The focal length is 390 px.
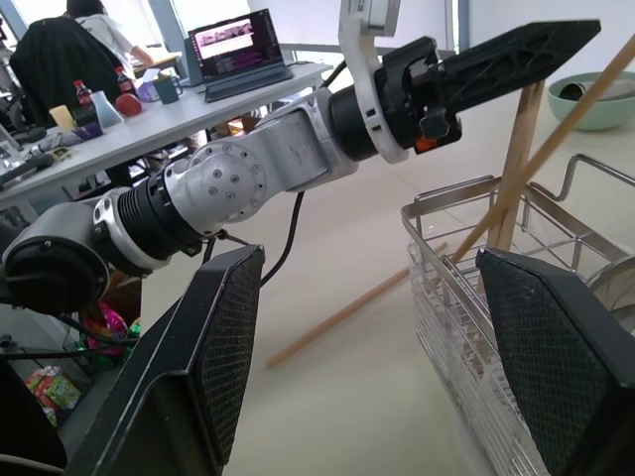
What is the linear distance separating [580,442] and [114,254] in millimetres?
275

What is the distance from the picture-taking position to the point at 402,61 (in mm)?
210

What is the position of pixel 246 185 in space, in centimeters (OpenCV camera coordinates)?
(-4.2, -3.3, 24.9)

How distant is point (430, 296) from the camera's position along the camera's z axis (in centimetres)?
28.3

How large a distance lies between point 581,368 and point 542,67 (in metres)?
0.175

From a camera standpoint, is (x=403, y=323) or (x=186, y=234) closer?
(x=186, y=234)

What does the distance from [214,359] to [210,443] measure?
0.014 m

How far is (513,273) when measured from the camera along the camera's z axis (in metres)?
0.084

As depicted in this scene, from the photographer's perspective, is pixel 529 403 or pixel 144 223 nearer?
pixel 529 403

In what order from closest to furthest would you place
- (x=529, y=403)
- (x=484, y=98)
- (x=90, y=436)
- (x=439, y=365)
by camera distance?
(x=90, y=436)
(x=529, y=403)
(x=484, y=98)
(x=439, y=365)

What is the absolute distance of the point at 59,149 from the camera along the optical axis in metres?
1.237

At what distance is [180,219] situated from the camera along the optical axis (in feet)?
0.849

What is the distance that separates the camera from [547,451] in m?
0.071

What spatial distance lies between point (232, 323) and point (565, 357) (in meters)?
0.059

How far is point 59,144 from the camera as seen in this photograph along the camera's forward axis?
49.68 inches

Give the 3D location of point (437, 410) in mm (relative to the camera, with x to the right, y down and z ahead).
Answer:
(94, 131, 294)

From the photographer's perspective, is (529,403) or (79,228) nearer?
(529,403)

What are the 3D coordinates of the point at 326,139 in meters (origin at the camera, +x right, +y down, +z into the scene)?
(0.009, -0.060, 0.239)

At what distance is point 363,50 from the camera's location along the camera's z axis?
216 mm

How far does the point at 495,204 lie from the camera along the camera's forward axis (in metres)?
0.260

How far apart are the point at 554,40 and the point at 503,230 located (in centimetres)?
12.1

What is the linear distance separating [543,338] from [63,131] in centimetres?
162.7

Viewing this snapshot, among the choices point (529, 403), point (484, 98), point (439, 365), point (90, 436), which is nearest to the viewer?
point (90, 436)
